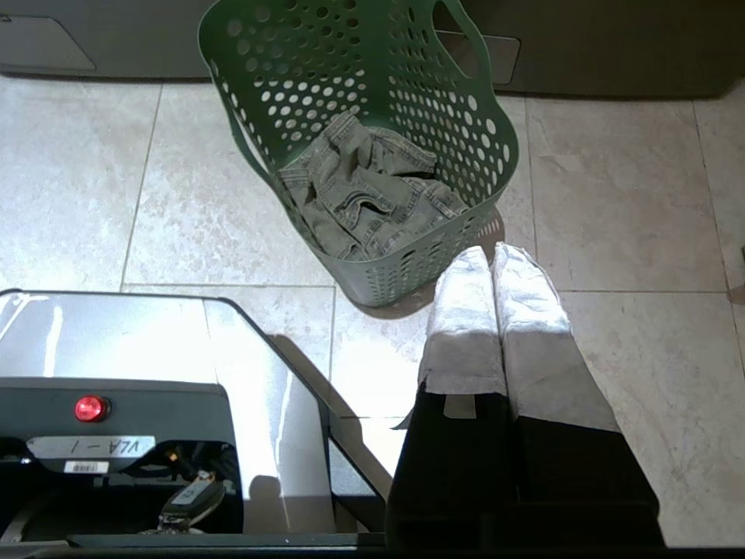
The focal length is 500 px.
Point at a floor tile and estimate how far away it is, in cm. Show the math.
Location: (621, 192)
Opposite edges: (533, 195), (708, 195)
Size in the image = 708 - 533 = 175 px
Real size ≈ 32.3 cm
Depth = focal length × real size / size in the image = 500 × 32.3 / 175 = 92.3 cm
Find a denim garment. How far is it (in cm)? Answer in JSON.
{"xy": [372, 203], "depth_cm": 76.7}
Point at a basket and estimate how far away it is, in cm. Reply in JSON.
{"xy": [310, 59], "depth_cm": 71.7}
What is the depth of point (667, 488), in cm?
74.3
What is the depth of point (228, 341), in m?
0.52
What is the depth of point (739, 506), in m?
0.74
